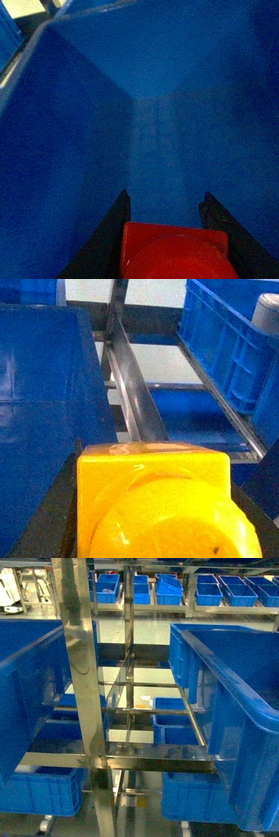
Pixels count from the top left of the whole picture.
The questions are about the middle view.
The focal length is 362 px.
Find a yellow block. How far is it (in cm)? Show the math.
Position in the image: (158, 522)
Opposite edges: (77, 517), (246, 517)
Size in the image = 246 − 77 = 169 px
Physical size ≈ 3.0 cm
Distance = focal length × physical size / size in the image = 362 × 3.0 / 169 = 6.4 cm
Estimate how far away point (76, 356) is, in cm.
49.8
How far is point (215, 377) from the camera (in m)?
0.791
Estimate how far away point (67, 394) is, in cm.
59.2
